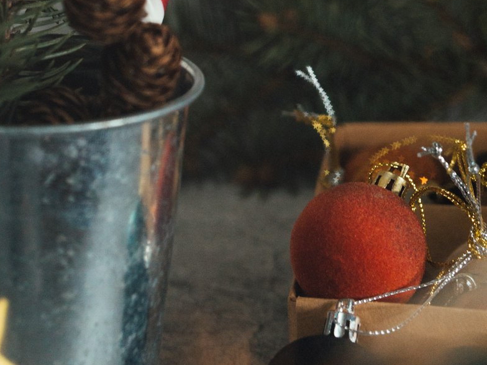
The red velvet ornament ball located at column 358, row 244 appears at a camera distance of 49.8 cm.
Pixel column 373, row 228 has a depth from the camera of 49.8 cm.
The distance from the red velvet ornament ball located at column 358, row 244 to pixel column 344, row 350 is 4.6 cm.
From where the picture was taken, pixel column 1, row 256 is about 43.4 cm away.
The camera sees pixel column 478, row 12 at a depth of 69.6 cm.
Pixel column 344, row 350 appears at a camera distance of 46.7 cm.
